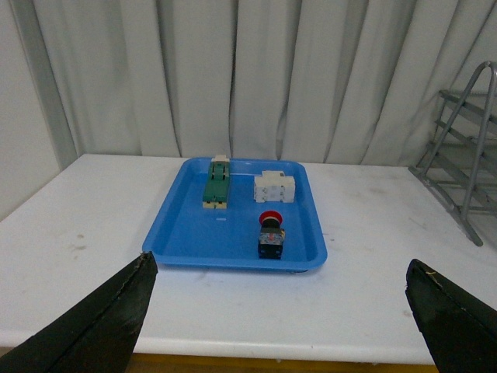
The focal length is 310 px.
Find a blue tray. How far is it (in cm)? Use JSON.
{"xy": [190, 235], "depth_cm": 51.0}
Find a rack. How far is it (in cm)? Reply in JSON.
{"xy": [463, 104], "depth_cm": 56.0}
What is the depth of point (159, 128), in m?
0.696
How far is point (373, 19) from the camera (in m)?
0.558
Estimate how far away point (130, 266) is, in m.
0.089
